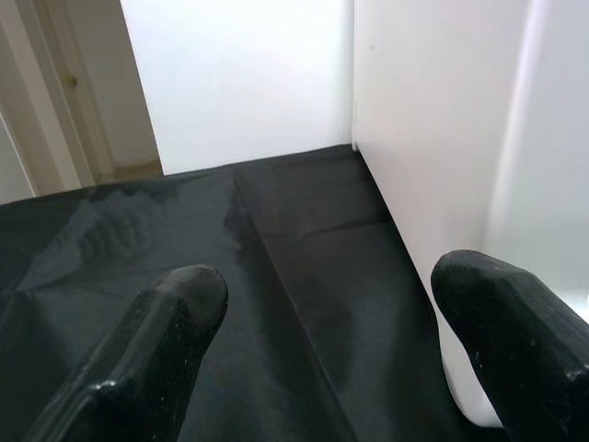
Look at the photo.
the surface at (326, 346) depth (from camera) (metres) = 0.19
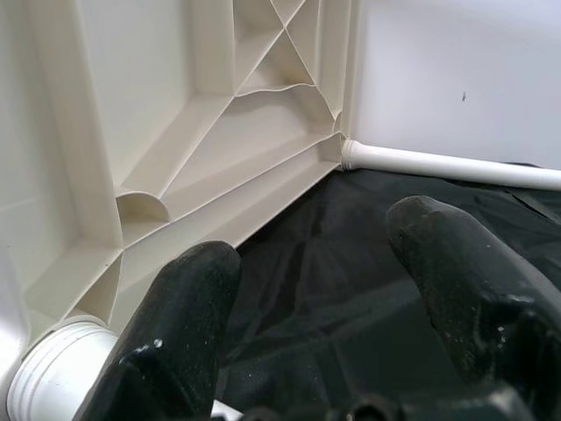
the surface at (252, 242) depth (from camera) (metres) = 0.33
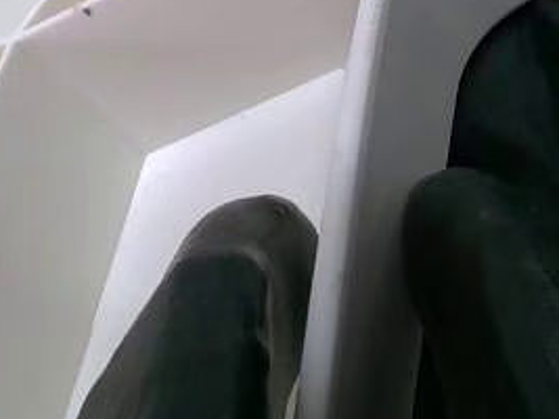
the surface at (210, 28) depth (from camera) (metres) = 0.14
